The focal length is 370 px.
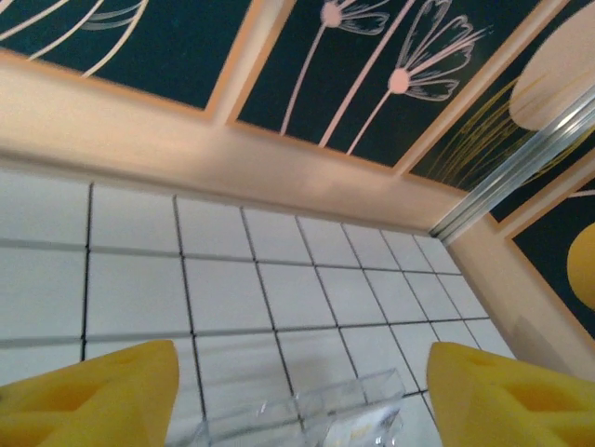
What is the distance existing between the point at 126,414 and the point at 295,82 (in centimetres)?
45.2

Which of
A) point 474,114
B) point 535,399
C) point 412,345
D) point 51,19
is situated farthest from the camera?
point 474,114

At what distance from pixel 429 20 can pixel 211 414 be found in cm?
50.7

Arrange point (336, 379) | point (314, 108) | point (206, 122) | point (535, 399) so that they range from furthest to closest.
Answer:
point (314, 108) → point (206, 122) → point (336, 379) → point (535, 399)

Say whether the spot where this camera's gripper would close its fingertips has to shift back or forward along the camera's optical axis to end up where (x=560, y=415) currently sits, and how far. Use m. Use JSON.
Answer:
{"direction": "back", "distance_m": 0.034}

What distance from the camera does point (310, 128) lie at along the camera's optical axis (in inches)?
20.80

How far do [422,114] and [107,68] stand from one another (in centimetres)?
44.0

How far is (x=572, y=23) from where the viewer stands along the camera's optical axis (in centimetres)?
52.1

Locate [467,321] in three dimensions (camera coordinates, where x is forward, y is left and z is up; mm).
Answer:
(662, -311, -174)

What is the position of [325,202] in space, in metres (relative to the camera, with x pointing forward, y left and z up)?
(0.662, -0.054, 0.041)

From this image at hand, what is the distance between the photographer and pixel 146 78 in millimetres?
405

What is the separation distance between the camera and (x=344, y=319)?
0.506 metres

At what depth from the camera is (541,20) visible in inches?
19.73

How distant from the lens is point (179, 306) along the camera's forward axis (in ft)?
1.285

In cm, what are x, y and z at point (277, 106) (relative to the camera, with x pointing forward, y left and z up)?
(48.3, 2.4, 15.6)

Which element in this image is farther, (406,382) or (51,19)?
(406,382)

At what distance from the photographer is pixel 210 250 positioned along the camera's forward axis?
0.465m

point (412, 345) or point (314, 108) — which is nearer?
point (314, 108)

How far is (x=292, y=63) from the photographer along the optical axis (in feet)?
1.454

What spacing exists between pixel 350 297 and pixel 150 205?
1.000 feet

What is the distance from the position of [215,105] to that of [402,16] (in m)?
0.250

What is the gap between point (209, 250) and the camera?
46.3 centimetres

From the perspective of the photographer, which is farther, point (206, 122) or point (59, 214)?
point (206, 122)

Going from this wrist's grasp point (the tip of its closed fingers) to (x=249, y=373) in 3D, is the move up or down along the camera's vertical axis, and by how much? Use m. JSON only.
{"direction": "down", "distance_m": 0.120}

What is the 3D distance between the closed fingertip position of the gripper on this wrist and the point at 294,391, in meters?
0.334

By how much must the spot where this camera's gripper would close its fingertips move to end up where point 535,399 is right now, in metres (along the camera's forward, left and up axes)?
(-0.021, -0.046, -0.001)

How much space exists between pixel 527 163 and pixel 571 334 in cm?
32.8
